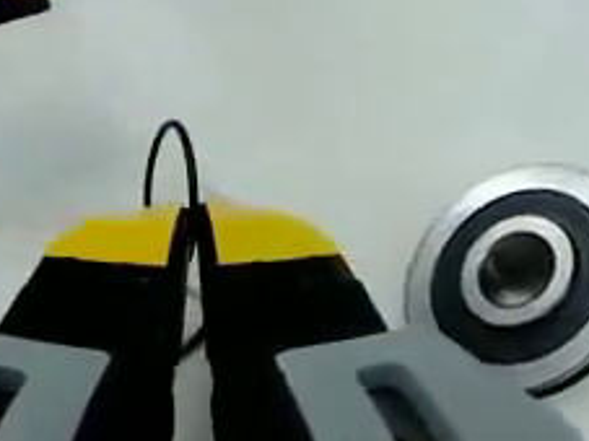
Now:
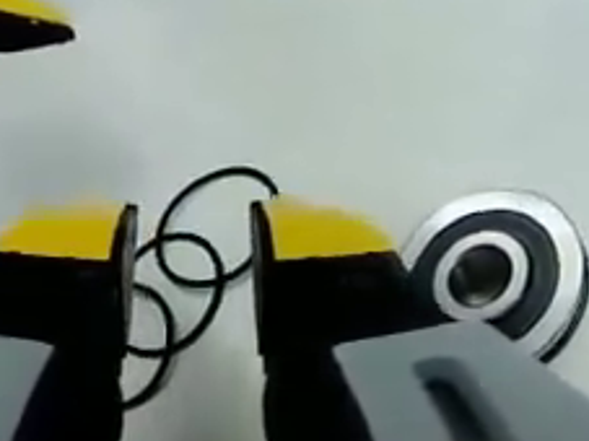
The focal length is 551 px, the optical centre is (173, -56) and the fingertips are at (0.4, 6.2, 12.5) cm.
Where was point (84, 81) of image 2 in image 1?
[83, 66]
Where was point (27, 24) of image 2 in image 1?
out of view
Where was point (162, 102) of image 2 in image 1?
[161, 83]
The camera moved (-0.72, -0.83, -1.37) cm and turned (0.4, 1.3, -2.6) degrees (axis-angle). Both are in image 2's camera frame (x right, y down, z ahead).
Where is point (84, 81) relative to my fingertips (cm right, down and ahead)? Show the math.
Match in image 1: (83, 66)
Lens distortion: small
With the camera's turn undone = (83, 66) rotated by (-0.4, -1.3, 2.6) degrees = (64, 66)
Parallax in x = 64 - 84 = -20 px
Pixels from centre = 64 - 173 = -109 px
Depth = (focal length * move right - pixels from centre * move ahead) / parallax = (551 * (-0.72) - (-109) * (-1.37)) / (-20) = (-396.72 - 149.33) / (-20) = -546.05 / (-20) = 27.3 cm
Right of the camera ~ -4.6 cm
Down from the camera ~ 7.0 cm
From the fingertips = (right, down, depth) - fingertips = (-4.6, 7.0, 27.3) - (0.4, 6.2, 12.5) = (-5.0, 0.8, 14.8) cm
Between the fingers? no
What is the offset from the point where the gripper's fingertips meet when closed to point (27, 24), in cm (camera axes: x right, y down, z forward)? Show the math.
Match in image 1: out of view, so can't triangulate
Depth ~ 19.4 cm
Right of the camera ~ -5.3 cm
Down from the camera ~ 2.9 cm
From the fingertips = (right, down, depth) - fingertips = (-5.3, 2.9, 19.4) - (0.4, 6.2, 12.5) = (-5.7, -3.3, 6.9) cm
Between the fingers? no
